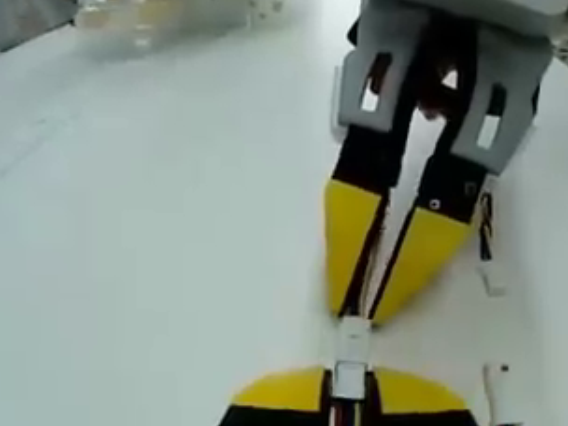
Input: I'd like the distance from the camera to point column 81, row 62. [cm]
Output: 51.6
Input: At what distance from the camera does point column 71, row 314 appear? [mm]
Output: 156
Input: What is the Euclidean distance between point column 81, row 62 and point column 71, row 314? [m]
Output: 0.499
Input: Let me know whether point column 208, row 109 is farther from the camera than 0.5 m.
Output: no
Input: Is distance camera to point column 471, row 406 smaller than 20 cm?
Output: yes
